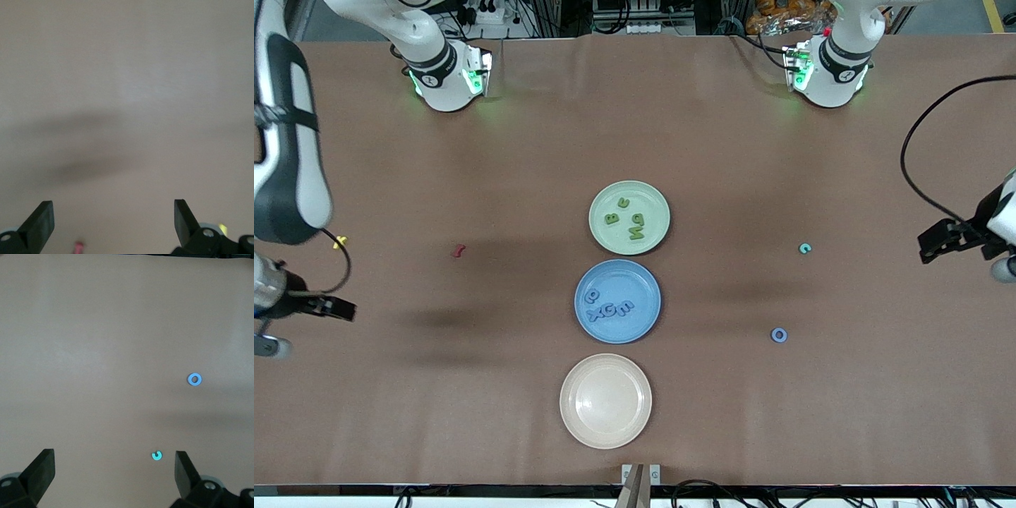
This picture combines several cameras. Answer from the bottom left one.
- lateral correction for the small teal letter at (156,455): Right
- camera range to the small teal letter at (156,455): 54.7 centimeters
